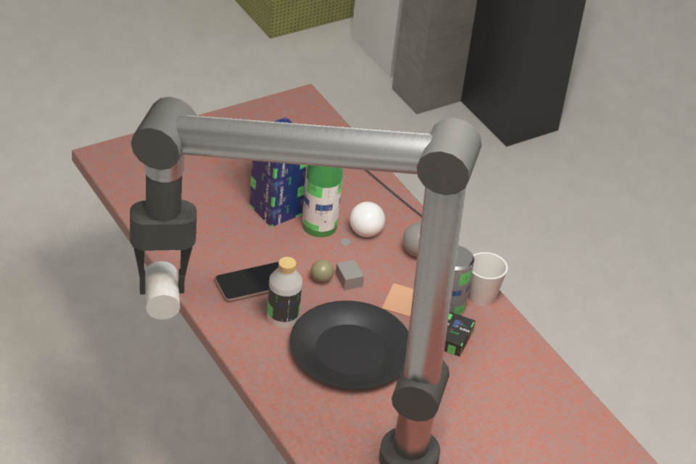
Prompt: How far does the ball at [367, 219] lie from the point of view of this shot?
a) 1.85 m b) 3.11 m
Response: b

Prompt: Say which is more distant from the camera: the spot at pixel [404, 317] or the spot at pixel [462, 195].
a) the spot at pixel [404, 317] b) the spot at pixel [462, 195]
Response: a

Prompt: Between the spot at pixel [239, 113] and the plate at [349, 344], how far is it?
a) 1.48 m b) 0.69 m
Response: b

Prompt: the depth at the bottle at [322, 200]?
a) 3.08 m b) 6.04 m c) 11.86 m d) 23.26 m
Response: a

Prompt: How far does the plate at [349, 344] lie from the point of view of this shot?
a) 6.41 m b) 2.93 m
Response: b

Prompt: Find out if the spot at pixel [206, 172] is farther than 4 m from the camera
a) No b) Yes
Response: a

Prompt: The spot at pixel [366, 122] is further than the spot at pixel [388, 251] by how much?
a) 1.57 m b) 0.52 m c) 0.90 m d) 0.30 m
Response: a

